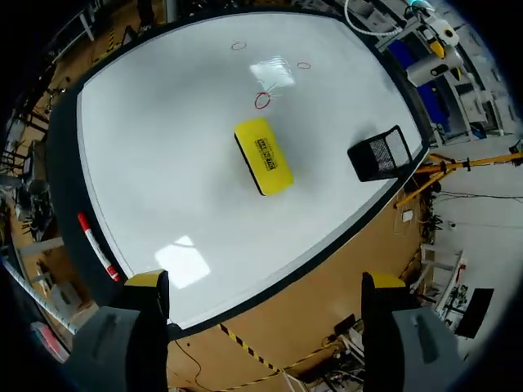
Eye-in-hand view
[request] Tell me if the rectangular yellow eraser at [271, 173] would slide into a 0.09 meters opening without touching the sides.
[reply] Yep.
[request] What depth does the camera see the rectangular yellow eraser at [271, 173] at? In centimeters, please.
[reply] Roughly 23.2 centimeters.
